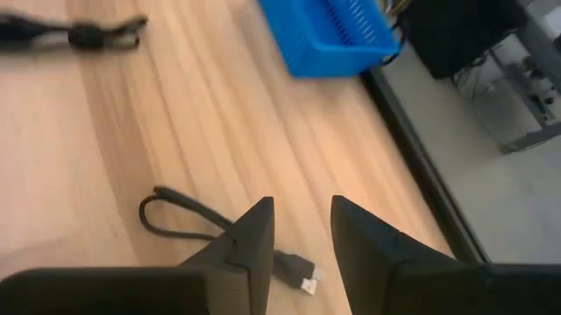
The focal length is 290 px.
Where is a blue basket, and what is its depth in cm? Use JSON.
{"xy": [331, 33], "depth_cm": 34.0}
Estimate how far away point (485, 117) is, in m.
2.153
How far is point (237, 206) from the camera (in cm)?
21.1
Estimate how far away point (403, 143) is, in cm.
31.0
